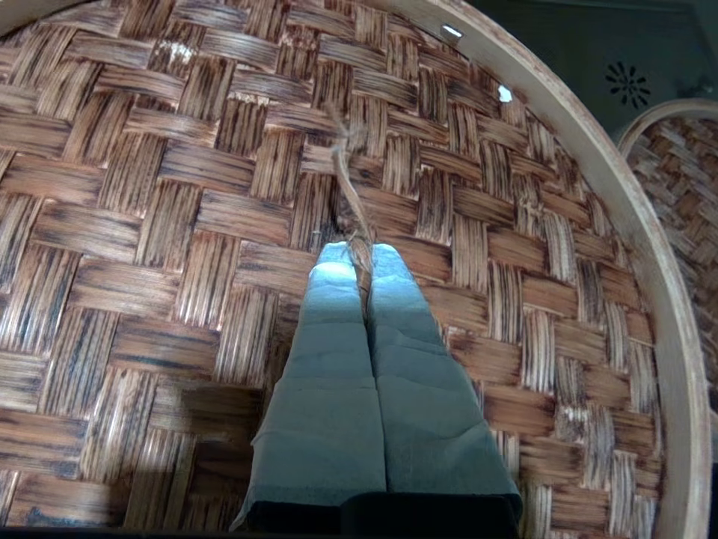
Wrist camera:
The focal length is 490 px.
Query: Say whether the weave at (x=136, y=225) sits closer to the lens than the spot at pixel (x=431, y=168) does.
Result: yes
